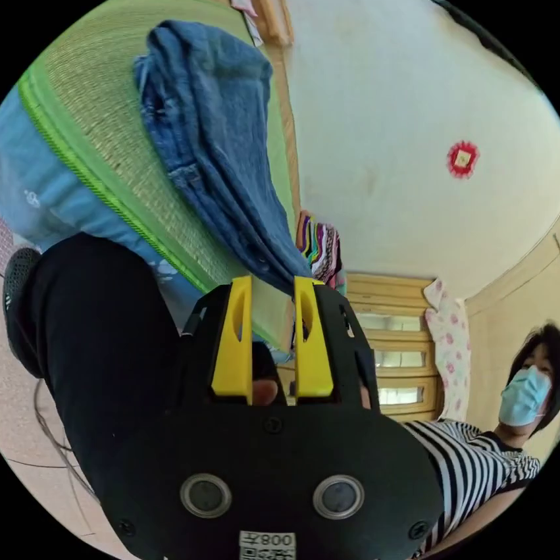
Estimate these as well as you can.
Looking through the camera, the spot at pixel [390, 391] is about 2.11 meters away.
Looking through the camera, the spot at pixel [412, 247] is about 2.07 meters away.
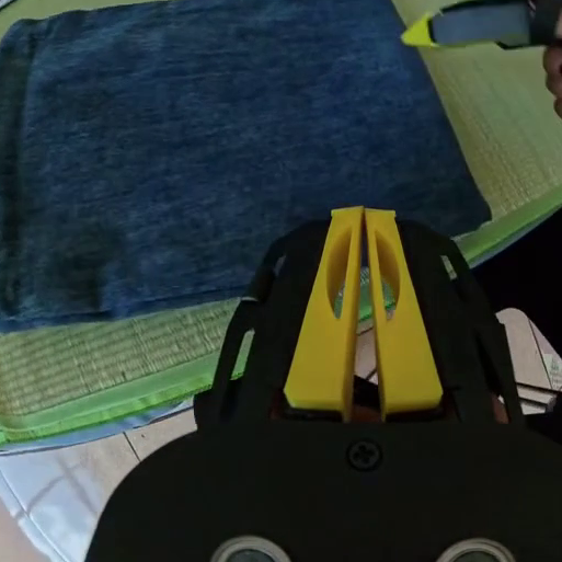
Looking through the camera, the blue jeans at [196, 125] is about 0.30 meters away.
Looking through the camera, the spot at pixel [514, 457] is about 0.04 meters away.
